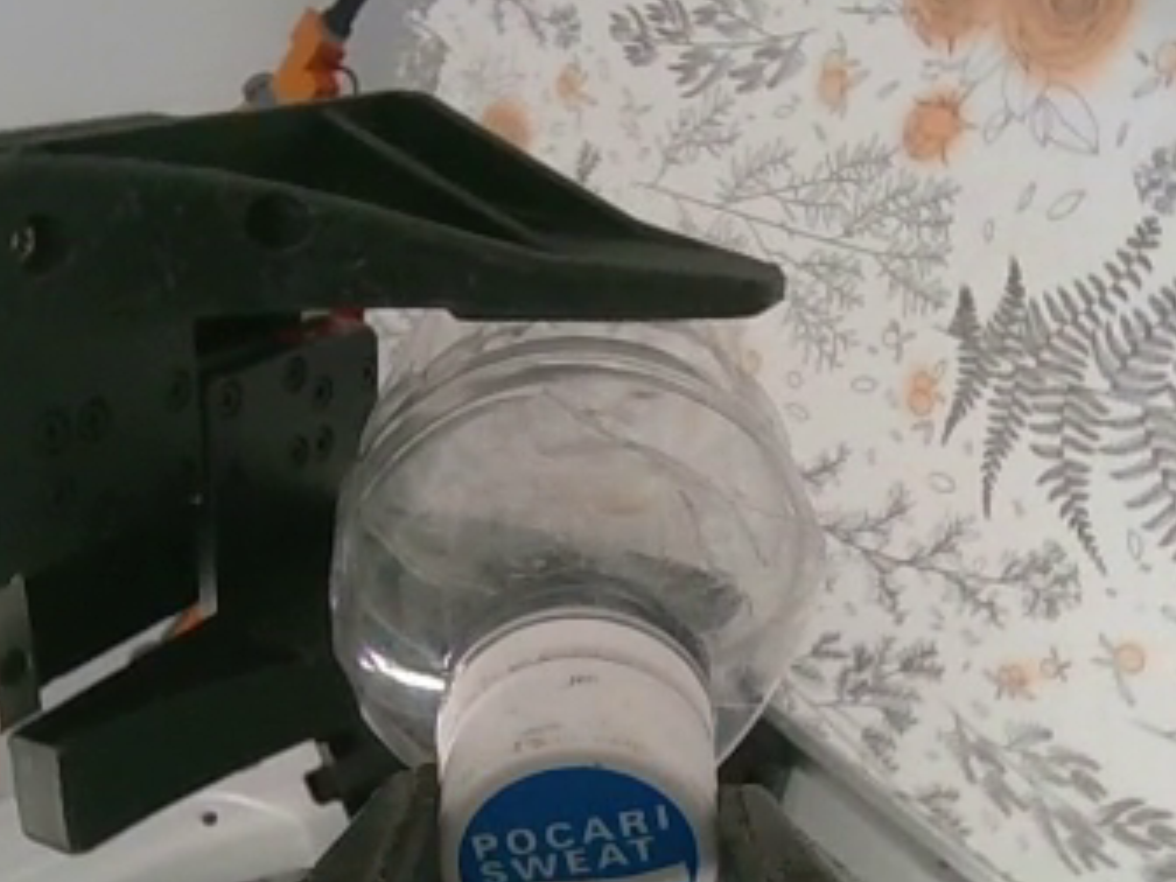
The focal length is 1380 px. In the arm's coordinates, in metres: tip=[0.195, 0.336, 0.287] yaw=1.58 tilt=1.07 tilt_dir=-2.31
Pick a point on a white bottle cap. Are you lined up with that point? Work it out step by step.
White bottle cap: pixel (575, 719)
Going straight down, the gripper lands at: (585, 801)
Error right in the image ≈ 0.004 m
Error up in the image ≈ 0.011 m
Image right, in the arm's axes = (cos(yaw), sin(yaw)) = (cos(1.58), sin(1.58)) = (-0.009, 1.000)
Image up, in the arm's axes = (-sin(yaw), cos(yaw)) = (-1.000, -0.009)
Move = error right × image right + error up × image up = 0.004 × (-0.009, 1.000) + 0.011 × (-1.000, -0.009) = (-0.011, 0.004) m
Target = tip + move = (0.195, 0.336) + (-0.011, 0.004) = (0.184, 0.340) m
Length of the move = √((-0.011)² + 0.004²) = 0.012 m
Lined up (within 0.02 m)? 0.012 < 0.02, so yes
